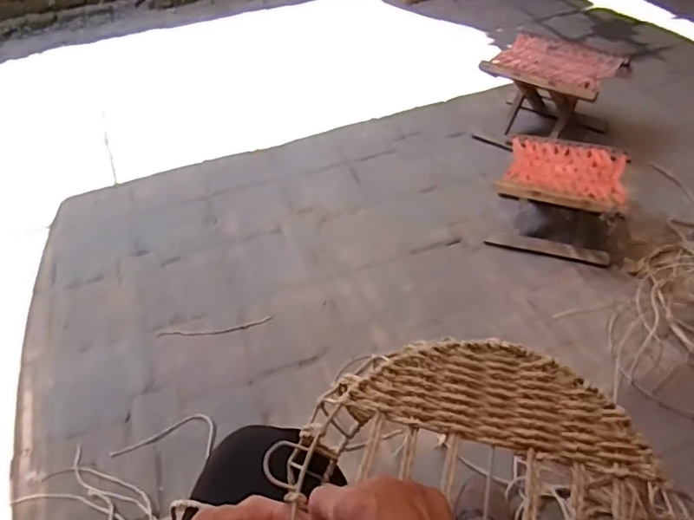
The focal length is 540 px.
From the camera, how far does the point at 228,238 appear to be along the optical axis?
140.9cm

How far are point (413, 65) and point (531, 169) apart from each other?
1.058m

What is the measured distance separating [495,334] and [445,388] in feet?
2.432

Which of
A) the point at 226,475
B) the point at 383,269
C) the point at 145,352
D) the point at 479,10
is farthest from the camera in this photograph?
the point at 479,10

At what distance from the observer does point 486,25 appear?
2299 mm

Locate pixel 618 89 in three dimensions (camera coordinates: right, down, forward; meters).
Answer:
(1.017, -0.640, 2.029)

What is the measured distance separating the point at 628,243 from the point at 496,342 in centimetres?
104.1

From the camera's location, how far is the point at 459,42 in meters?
2.215

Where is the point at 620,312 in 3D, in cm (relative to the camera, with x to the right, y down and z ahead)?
(59.3, 11.4, 117.2)

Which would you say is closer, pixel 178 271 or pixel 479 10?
pixel 178 271

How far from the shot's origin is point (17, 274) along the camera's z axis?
5.690ft

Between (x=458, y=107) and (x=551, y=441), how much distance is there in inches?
60.47

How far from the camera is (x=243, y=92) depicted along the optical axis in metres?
2.159

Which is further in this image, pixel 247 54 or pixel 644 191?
pixel 247 54

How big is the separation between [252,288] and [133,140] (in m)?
0.834

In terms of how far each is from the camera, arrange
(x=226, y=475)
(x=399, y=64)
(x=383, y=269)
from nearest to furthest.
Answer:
1. (x=226, y=475)
2. (x=383, y=269)
3. (x=399, y=64)

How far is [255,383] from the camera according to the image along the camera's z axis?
42.19 inches

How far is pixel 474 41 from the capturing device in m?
2.212

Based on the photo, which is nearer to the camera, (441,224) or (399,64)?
(441,224)

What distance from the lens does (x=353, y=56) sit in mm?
2226

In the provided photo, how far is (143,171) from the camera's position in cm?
172.1

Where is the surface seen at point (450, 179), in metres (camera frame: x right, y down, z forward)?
(0.287, -0.222, 1.498)

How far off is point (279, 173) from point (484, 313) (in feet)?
2.488
